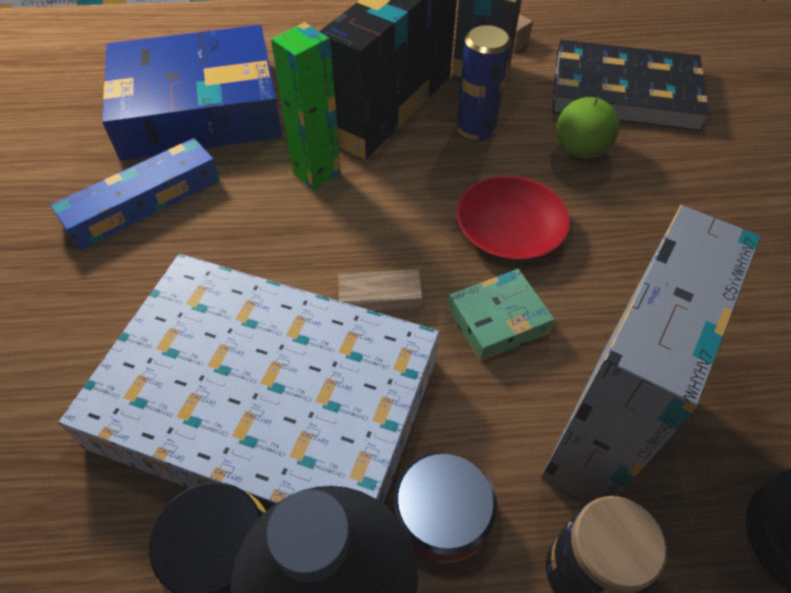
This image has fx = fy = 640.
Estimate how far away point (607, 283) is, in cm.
69.5
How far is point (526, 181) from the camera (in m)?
0.76
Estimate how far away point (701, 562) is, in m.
0.53
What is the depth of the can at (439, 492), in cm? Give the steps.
Actual span ~ 8.7 cm
Edge pixels: (420, 456), (473, 554)
Span in pixels = sqrt((473 - 420)**2 + (554 - 456)**2) = 111 px
Depth = focal length * actual span / span in pixels = 640 * 8.7 / 111 = 50.2 cm
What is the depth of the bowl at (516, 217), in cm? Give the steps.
Actual span ~ 12.7 cm
Edge pixels: (457, 217), (569, 217)
Span in pixels = 569 - 457 = 112 px
Depth = focal length * actual span / span in pixels = 640 * 12.7 / 112 = 72.6 cm
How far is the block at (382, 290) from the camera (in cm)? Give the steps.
Actual span ~ 8.4 cm
Edge pixels: (340, 293), (420, 289)
Span in pixels = sqrt((420 - 340)**2 + (293 - 289)**2) = 80 px
Depth = focal length * actual span / span in pixels = 640 * 8.4 / 80 = 67.2 cm
